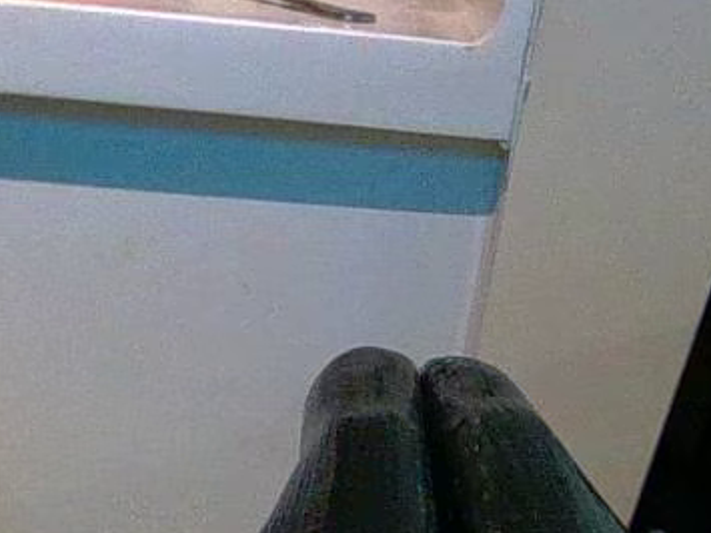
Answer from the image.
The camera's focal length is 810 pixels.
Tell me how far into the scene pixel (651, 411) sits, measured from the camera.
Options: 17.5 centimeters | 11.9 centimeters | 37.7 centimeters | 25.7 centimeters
37.7 centimeters

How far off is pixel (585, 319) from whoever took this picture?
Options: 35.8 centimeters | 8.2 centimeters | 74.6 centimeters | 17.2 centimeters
35.8 centimeters

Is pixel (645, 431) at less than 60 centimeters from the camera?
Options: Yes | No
Yes

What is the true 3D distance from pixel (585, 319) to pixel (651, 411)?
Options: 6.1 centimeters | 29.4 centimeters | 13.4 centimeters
6.1 centimeters

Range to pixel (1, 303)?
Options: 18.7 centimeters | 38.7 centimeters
38.7 centimeters

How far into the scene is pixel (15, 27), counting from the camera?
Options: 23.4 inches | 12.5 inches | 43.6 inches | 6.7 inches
12.5 inches

